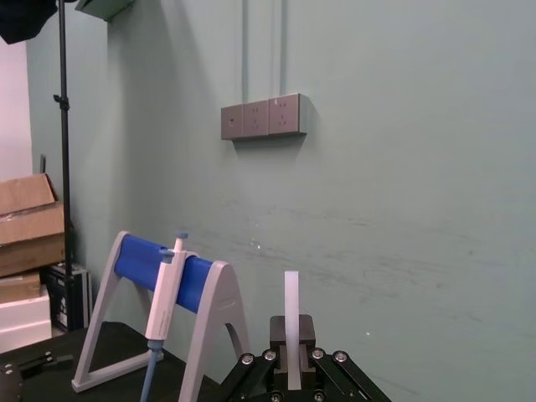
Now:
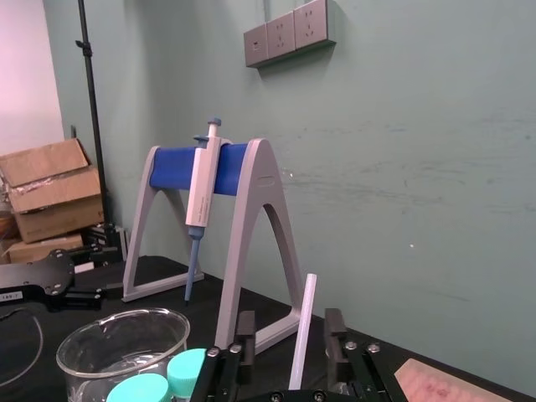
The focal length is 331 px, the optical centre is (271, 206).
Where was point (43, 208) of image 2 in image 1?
[2, 245]
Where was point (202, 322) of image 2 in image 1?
out of view
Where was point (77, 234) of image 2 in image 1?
[35, 272]
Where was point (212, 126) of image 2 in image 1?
[178, 240]
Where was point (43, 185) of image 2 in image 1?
[4, 221]
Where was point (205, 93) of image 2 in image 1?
[180, 153]
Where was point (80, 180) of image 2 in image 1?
[45, 217]
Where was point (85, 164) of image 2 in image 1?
[51, 200]
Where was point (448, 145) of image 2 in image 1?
[403, 246]
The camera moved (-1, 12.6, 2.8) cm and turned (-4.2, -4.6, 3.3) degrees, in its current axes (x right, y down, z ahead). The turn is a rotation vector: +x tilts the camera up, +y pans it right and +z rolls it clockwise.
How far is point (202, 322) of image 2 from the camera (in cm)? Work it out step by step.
Same point in image 1: out of view, so can't triangulate
Depth ≈ 50.9 cm
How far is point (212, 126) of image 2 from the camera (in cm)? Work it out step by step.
Same point in image 1: (178, 240)
Lens distortion: small
Corrected for the turn = (178, 240) rotated by (4.2, 4.6, -3.3) degrees = (208, 220)
Shift in y = 220 − 126 = 94 px
Pixels from centre = 220 − 206 = 14 px
Depth = (focal length × move down − pixels from centre × move ahead) ÷ shift = (331 × 12.6 − 14 × 2.8) ÷ 94 = (4170.6 − 39.2) ÷ 94 = 4131.4 ÷ 94 = 44.0 cm
